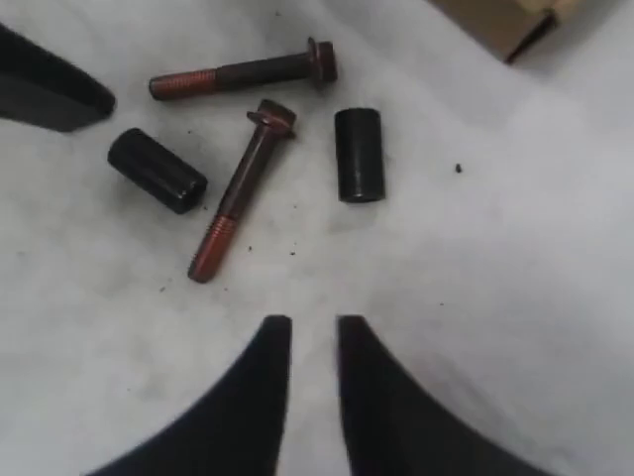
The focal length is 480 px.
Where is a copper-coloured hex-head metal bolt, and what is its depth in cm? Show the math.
Position in the image: (315, 64)
Edges: (159, 76), (336, 60)
Size in pixels = √((336 - 159)² + (76 - 60)²) = 178 px
Physical size ≈ 7.1 cm
Distance = focal length · physical size / size in pixels = 480 · 7.1 / 178 = 19.1 cm
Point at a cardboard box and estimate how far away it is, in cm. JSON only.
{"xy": [507, 25], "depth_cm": 16.7}
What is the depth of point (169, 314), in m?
0.188
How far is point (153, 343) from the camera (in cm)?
18.7
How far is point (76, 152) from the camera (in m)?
0.198
